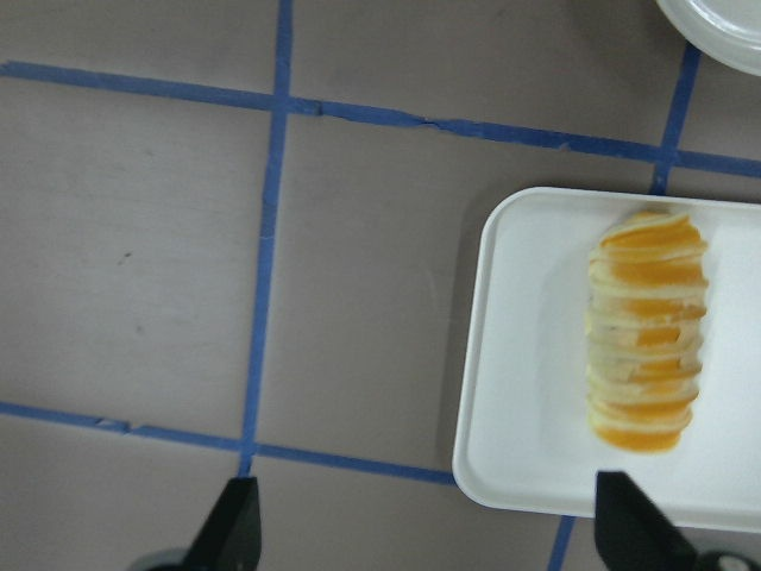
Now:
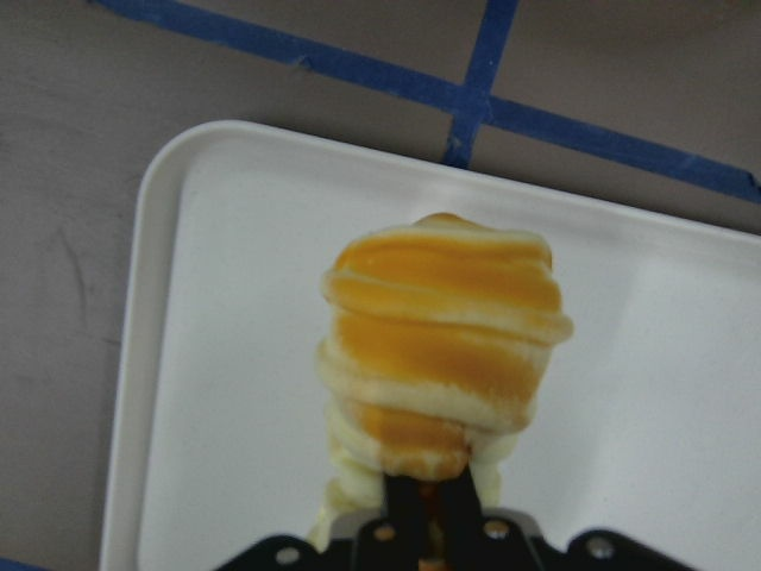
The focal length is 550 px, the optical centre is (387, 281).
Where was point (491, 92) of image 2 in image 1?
[677, 147]
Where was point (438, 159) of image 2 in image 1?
[647, 190]
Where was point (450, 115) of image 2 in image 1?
[653, 164]
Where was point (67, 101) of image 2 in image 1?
[427, 187]
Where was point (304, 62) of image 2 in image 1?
[566, 146]
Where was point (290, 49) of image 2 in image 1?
[558, 140]
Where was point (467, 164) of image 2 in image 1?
[665, 191]
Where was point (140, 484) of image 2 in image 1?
[474, 405]
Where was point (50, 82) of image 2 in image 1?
[418, 178]
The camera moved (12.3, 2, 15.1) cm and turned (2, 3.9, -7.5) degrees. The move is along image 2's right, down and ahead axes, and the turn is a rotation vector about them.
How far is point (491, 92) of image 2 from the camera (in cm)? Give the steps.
Same point in image 1: (677, 147)
Lens distortion: small
With the camera's turn undone = (677, 147) rotated by (-2, -3.9, 7.5) degrees = (642, 206)
Disparity in x = 642 - 491 = 151 px
Pixels from centre = 642 - 387 = 255 px
Depth = (focal length × move right - pixels from centre × move ahead) / disparity = (550 × 12.3 - 255 × 15.1) / 151 = (6765 - 3850.5) / 151 = 2914.5 / 151 = 19.3 cm
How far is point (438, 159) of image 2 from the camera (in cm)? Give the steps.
Same point in image 1: (647, 190)
Lens distortion: small
With the camera's turn undone = (647, 190) rotated by (-2, -3.9, 7.5) degrees = (610, 243)
Disparity in x = 610 - 438 = 172 px
Pixels from centre = 610 - 387 = 223 px
Depth = (focal length × move right - pixels from centre × move ahead) / disparity = (550 × 12.3 - 223 × 15.1) / 172 = (6765 - 3367.3) / 172 = 3397.7 / 172 = 19.8 cm
